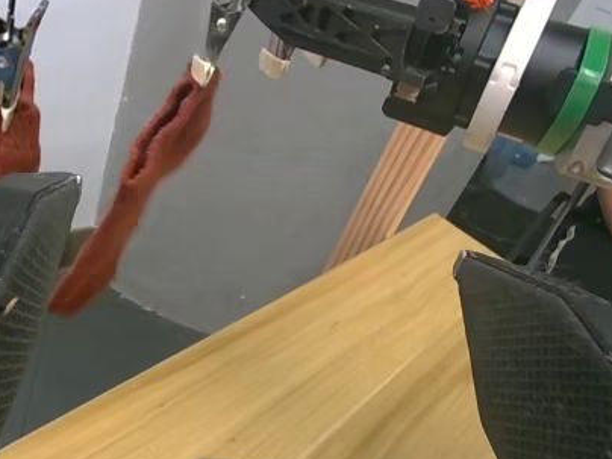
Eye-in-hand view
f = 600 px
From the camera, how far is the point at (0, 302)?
61 mm.
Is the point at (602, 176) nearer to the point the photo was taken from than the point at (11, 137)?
No.
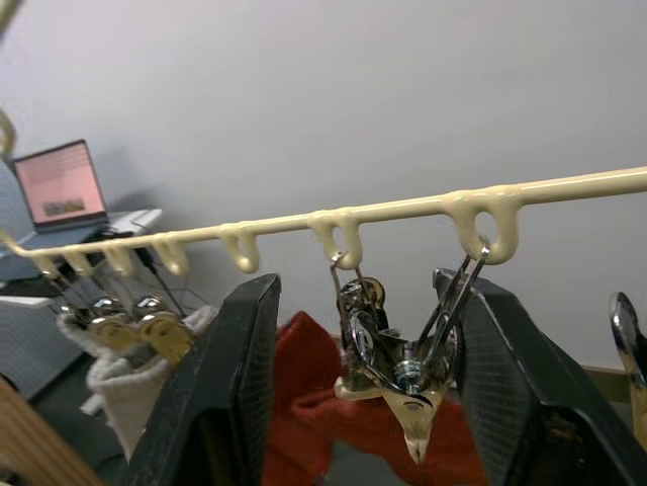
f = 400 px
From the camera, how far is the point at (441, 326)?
90 mm.
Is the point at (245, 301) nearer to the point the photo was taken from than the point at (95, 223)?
Yes.
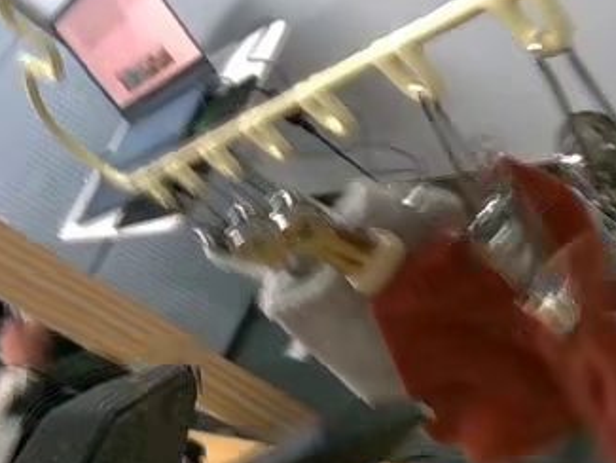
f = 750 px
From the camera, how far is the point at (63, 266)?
565 mm.
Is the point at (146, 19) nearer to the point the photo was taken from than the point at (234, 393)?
No.
